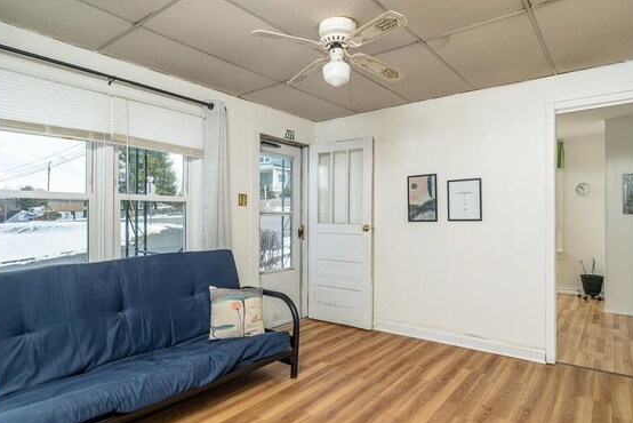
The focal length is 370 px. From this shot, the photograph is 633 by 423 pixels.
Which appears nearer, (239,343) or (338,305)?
(239,343)

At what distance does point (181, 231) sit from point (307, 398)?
1832 mm

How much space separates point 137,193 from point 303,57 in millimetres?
1735

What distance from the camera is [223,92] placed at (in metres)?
3.64

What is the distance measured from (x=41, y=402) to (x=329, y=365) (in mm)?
2084

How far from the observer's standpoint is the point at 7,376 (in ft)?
6.34

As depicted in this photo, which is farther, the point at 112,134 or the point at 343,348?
the point at 343,348

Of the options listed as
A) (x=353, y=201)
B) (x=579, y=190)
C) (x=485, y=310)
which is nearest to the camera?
(x=485, y=310)

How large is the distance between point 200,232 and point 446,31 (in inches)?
101

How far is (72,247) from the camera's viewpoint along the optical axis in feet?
9.00

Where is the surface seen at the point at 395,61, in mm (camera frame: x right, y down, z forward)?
(616, -1166, 2859)

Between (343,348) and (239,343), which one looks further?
(343,348)

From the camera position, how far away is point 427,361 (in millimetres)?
3293

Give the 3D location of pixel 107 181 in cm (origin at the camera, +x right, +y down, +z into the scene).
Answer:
(-160, -23, 285)

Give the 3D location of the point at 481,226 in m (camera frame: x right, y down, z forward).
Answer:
(1.59, 0.15, 3.57)

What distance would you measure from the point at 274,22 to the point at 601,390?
345 centimetres

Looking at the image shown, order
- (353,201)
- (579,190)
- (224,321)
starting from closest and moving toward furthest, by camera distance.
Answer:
(224,321), (353,201), (579,190)

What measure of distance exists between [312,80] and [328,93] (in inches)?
15.0

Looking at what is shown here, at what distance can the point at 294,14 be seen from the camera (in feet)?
7.25

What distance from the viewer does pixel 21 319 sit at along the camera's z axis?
6.84ft

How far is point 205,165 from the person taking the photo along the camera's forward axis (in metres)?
3.41

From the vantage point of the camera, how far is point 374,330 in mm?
4201

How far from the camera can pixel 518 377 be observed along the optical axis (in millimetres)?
2950
